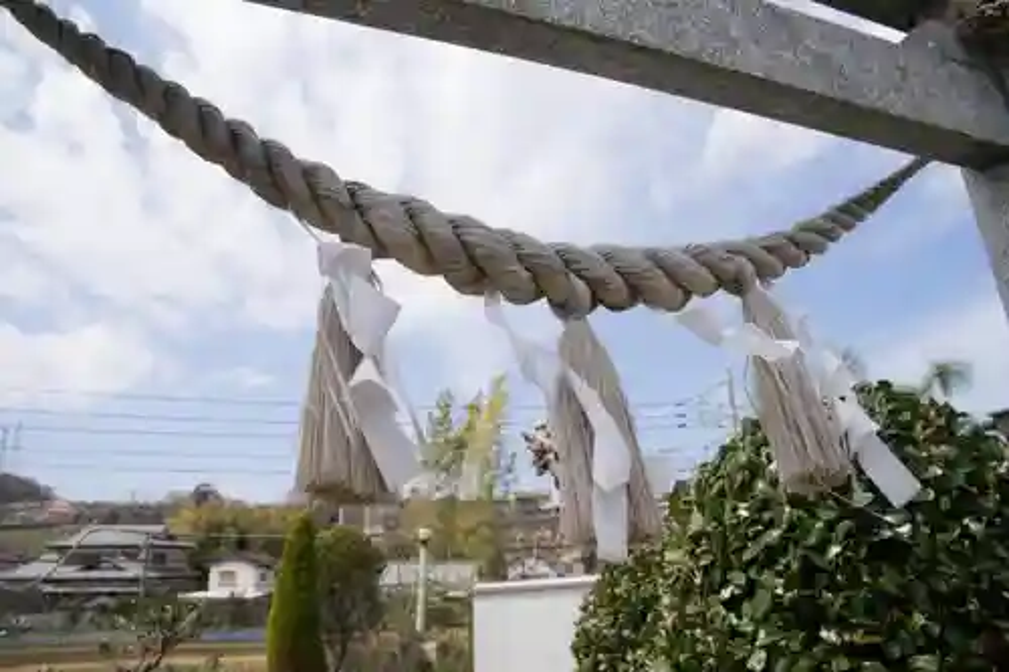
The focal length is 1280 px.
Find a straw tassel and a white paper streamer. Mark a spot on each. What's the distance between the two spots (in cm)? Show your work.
Straw tassel: at (582, 440), depth ≈ 204.4 cm
White paper streamer: at (602, 428), depth ≈ 203.1 cm
Difference across the image ≈ 3.7 cm
Depth difference = 204.4 − 203.1 = 1.3 cm
Straight-line distance = √(difference across the image² + depth difference²) = √(3.7² + 1.3²) = 3.9 cm
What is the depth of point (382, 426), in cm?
188.1
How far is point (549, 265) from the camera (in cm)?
200.4
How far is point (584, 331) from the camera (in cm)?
206.8
